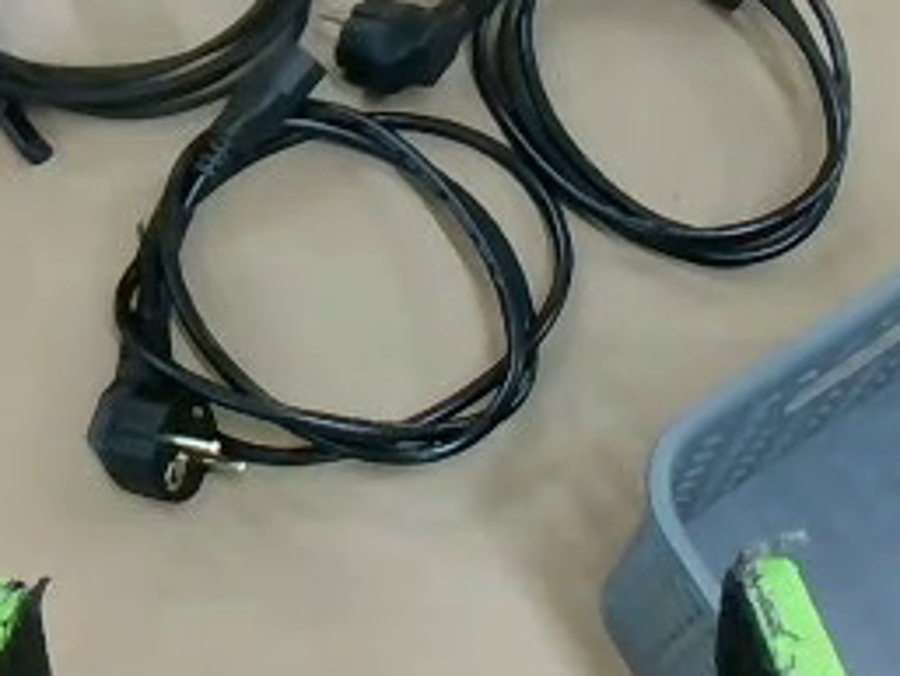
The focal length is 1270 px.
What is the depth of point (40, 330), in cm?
45.2
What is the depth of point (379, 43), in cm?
47.7
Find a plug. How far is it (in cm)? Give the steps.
Position in the image: (152, 436)
Edge pixels: (95, 410), (211, 468)
Apparent size = sqrt((211 - 95)^2 + (468 - 410)^2) = 130 px
Real size ≈ 4.3 cm
Distance from the camera = focal length * real size / apparent size = 1270 * 4.3 / 130 = 42.0 cm
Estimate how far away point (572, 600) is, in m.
0.411
